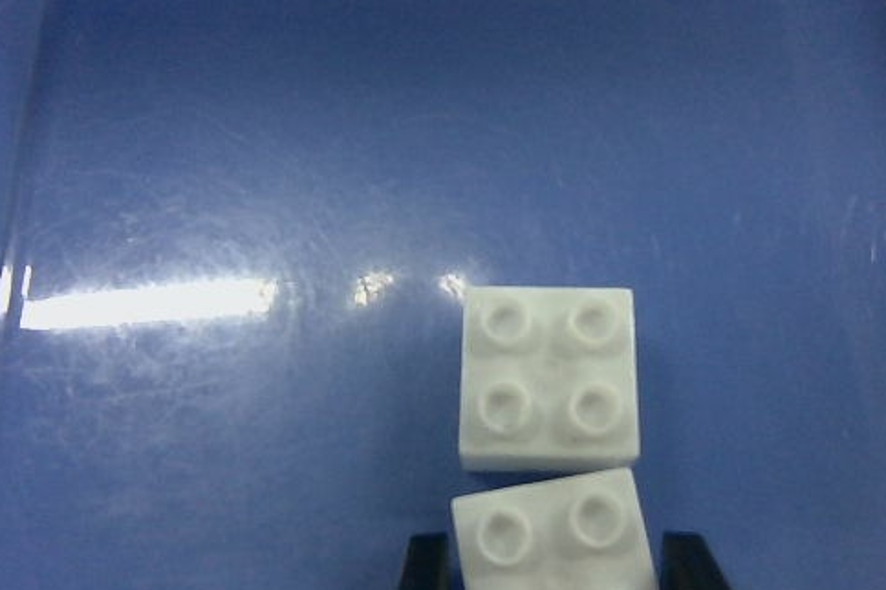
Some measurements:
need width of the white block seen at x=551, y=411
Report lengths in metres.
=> Approximately 0.031 m.
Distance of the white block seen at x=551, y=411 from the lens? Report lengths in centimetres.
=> Approximately 15.0 cm.
